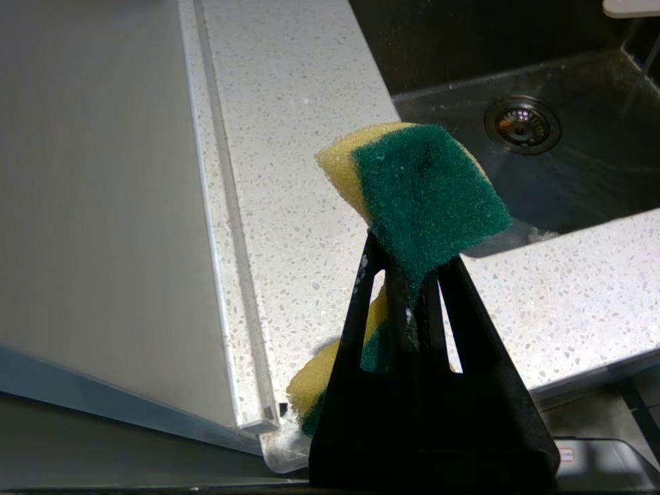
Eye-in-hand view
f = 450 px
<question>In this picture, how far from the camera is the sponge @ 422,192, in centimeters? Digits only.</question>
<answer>9.3</answer>
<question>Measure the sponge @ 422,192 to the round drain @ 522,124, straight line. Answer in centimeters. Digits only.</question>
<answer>67.6</answer>
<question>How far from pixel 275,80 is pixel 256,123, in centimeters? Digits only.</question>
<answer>5.5</answer>
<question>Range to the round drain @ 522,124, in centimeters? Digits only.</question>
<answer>68.0</answer>
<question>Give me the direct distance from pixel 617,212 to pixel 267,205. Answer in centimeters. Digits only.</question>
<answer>50.0</answer>
